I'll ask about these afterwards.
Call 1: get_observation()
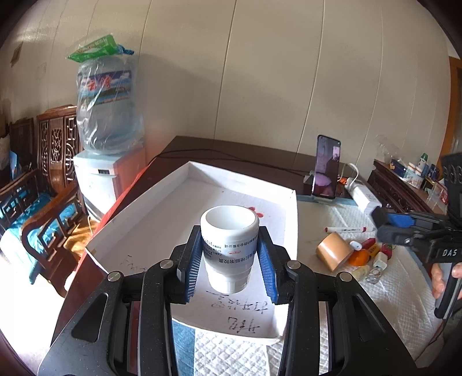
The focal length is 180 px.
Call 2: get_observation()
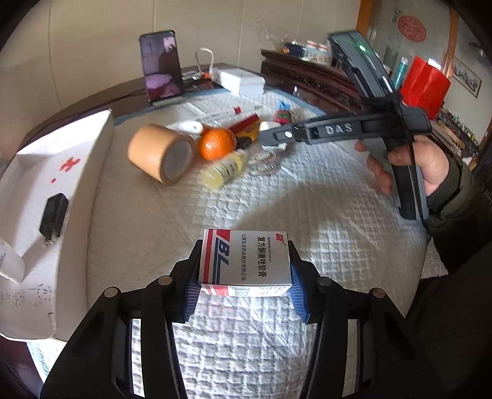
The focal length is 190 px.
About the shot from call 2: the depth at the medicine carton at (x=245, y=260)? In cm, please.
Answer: The depth of the medicine carton at (x=245, y=260) is 9.4 cm.
